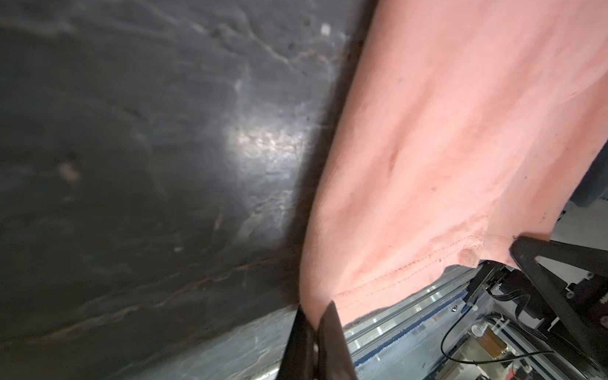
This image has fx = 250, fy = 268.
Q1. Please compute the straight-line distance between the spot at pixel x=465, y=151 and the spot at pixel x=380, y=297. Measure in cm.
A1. 7.6

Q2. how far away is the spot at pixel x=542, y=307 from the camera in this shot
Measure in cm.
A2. 31.0

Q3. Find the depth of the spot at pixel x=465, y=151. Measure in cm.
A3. 8.2

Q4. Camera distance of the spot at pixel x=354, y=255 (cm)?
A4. 8.9

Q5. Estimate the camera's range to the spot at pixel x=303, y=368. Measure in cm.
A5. 6.7

